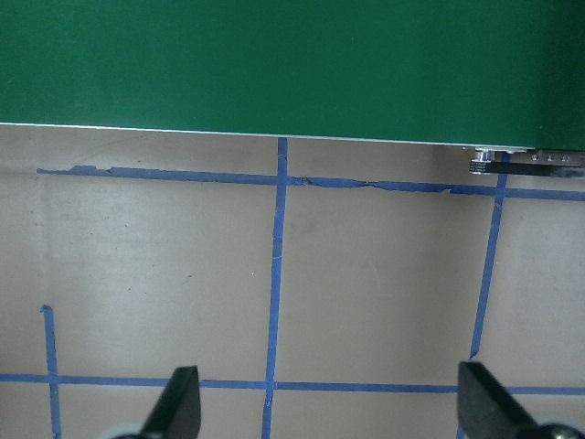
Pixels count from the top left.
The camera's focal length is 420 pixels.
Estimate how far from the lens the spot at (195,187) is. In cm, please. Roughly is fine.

45 centimetres

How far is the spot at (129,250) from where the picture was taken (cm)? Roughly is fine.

46 centimetres

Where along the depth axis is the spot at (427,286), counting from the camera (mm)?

486 millimetres

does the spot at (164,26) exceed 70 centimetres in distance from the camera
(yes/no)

no

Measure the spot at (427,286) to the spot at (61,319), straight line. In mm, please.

415 millimetres

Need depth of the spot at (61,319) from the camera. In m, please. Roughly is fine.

0.47 metres

